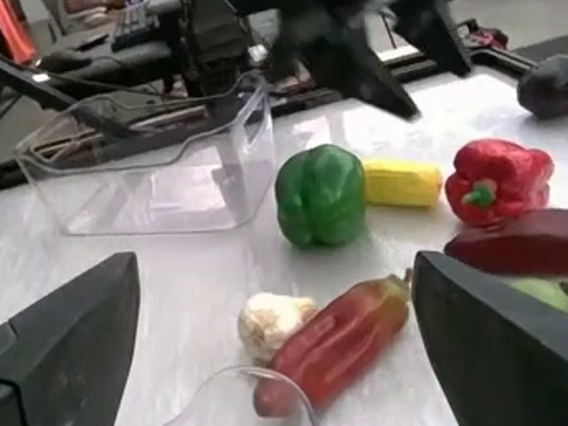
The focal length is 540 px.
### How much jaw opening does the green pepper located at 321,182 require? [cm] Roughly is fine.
7 cm

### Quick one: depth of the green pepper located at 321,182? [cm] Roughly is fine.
44 cm

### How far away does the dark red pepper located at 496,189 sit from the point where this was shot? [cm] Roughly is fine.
41 cm

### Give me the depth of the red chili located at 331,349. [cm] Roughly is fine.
32 cm

